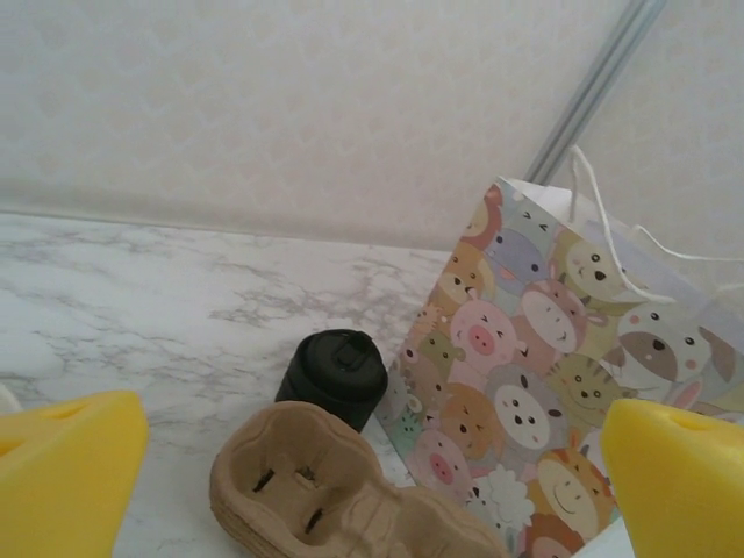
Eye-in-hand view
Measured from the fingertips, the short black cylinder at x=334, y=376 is 29.4 centimeters away.
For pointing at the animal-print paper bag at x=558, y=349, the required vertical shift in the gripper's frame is down.
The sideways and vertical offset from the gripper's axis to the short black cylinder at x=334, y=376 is 3.5 centimeters to the left and 18.8 centimeters down.
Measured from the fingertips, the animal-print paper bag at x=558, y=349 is 25.0 centimeters away.
